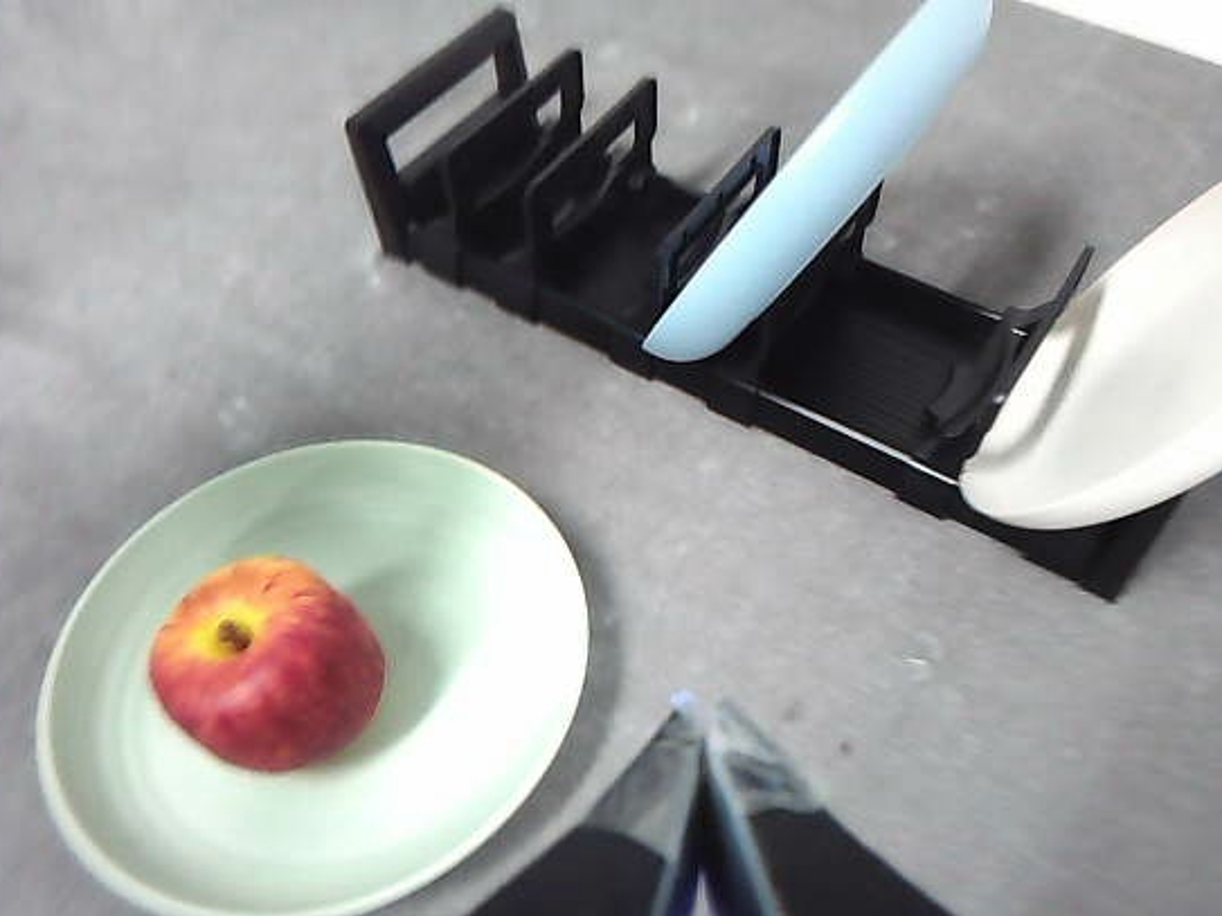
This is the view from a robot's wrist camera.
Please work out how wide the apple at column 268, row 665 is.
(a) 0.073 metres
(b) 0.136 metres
(a) 0.073 metres
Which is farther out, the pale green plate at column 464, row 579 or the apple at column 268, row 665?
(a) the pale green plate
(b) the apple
(a) the pale green plate
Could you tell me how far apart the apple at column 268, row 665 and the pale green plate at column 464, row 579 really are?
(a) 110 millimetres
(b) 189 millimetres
(a) 110 millimetres
